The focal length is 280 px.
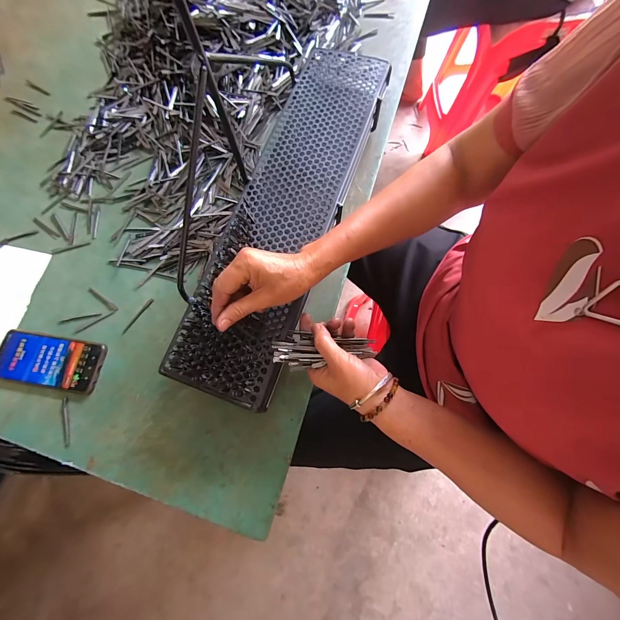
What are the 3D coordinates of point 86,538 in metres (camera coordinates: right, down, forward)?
(-0.710, 0.723, 0.875)

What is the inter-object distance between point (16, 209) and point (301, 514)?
1.07 meters

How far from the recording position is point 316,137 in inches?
17.54

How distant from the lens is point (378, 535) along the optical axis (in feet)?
2.85

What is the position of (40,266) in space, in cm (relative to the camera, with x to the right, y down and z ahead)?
(-46.7, -7.5, 47.9)

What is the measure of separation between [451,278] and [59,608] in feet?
4.59

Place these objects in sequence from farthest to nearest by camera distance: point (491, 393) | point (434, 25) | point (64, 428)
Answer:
1. point (434, 25)
2. point (64, 428)
3. point (491, 393)

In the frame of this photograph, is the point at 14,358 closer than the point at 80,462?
No

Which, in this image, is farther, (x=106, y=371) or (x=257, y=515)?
(x=106, y=371)

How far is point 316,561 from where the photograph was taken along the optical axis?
859 millimetres

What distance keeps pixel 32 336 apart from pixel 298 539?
35.76 inches

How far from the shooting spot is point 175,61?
52.2cm

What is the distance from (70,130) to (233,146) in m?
0.45

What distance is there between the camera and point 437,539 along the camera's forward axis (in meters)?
0.86

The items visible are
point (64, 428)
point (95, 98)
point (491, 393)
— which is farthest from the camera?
point (95, 98)

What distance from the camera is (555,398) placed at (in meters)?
0.20

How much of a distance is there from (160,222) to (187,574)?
1026mm

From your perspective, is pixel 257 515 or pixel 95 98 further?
pixel 95 98

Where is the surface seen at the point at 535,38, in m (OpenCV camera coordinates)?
(0.665, -0.798, 0.812)

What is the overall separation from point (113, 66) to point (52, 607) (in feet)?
4.85

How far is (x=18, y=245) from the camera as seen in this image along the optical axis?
1.605 ft

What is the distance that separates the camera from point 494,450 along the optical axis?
27.3cm

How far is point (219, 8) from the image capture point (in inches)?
20.43
